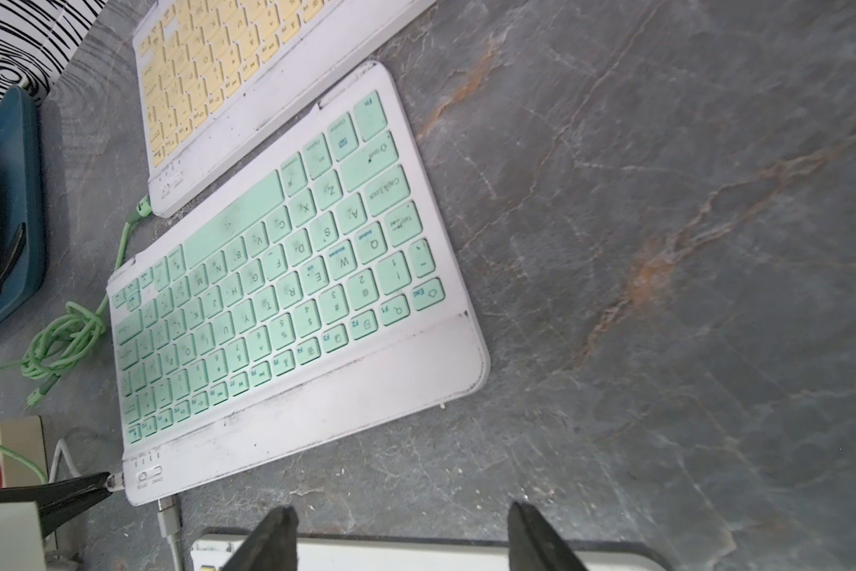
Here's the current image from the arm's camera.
Would the beige power strip at (18,434) be cut away before the middle if you cropped the photo bit by bit from its right side?
no
Is the part of the white wireless keyboard at (294,321) lost if only the left half of the frame is kept?
no
